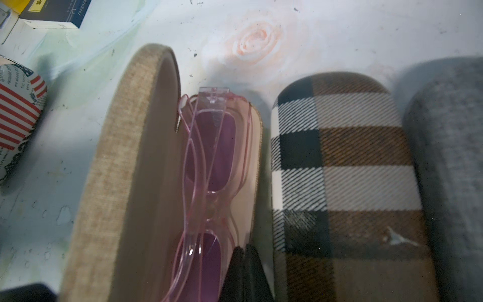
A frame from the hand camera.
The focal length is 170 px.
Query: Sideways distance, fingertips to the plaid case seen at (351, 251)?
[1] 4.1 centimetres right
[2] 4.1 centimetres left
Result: [1]
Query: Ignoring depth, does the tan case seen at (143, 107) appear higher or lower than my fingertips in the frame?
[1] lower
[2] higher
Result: [2]
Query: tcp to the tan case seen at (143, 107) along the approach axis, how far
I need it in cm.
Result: 0.7 centimetres
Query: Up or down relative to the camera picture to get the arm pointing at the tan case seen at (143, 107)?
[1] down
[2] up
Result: [2]
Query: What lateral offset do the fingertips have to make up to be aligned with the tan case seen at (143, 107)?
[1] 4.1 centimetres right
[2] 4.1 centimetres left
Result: [2]
